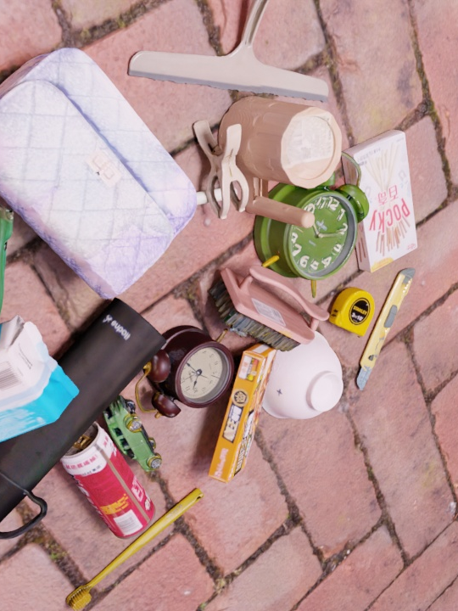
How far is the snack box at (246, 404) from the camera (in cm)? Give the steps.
Edges: (261, 343), (222, 481)
Physical size parallel to the image plane ≈ 16.4 cm
Size in pixels = √((261 - 222)² + (481 - 343)²) = 143 px
Focal length ≈ 780 px
Depth = focal length × physical size / size in pixels = 780 × 16.4 / 143 = 89.5 cm
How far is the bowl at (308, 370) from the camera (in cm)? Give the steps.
Edges: (315, 331), (314, 417)
Physical size parallel to the image plane ≈ 10.4 cm
Size in pixels = √((315 - 314)² + (417 - 331)²) = 86 px
Depth = focal length × physical size / size in pixels = 780 × 10.4 / 86 = 94.3 cm
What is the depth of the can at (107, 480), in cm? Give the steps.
Edges: (77, 440), (144, 529)
Physical size parallel to the image plane ≈ 11.7 cm
Size in pixels = √((144 - 77)² + (529 - 440)²) = 111 px
Depth = focal length × physical size / size in pixels = 780 × 11.7 / 111 = 82.2 cm
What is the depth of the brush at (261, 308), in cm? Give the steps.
Edges: (216, 275), (311, 341)
Physical size parallel to the image plane ≈ 12.9 cm
Size in pixels = √((311 - 216)² + (341 - 275)²) = 116 px
Depth = focal length × physical size / size in pixels = 780 × 12.9 / 116 = 86.7 cm
